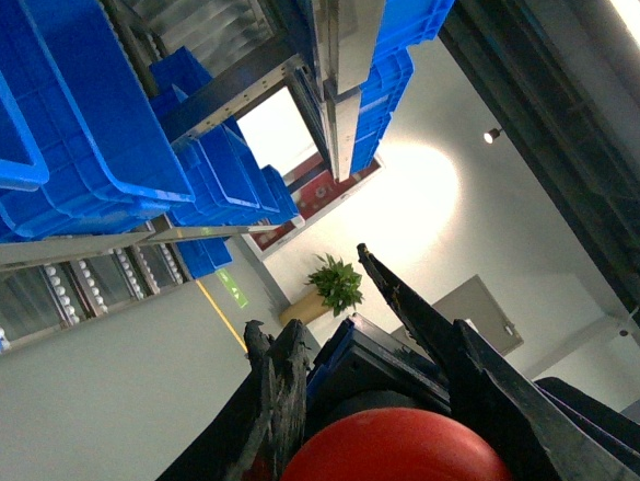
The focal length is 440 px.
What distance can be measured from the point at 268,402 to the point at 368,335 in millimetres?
58

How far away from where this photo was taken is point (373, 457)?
59mm

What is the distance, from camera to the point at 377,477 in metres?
0.058

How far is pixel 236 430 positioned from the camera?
2.65 inches

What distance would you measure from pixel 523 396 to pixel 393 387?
0.041m

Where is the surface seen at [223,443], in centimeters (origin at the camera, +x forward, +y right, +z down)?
(6.5, -1.4, 3.0)

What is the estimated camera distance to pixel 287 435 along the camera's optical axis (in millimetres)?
79

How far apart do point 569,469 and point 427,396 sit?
0.047 meters

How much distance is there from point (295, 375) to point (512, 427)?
0.123 feet

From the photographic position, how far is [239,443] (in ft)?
0.212

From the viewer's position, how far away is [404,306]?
0.095 meters

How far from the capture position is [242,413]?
0.231ft

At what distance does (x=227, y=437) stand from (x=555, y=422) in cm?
5.0

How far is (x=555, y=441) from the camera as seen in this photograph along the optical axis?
0.062m

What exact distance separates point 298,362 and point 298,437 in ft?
0.062

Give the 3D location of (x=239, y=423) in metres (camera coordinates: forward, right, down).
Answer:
(0.068, -0.013, 0.029)

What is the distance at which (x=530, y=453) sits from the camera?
63 millimetres

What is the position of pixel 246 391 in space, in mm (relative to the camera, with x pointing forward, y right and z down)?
(75, -13, 26)
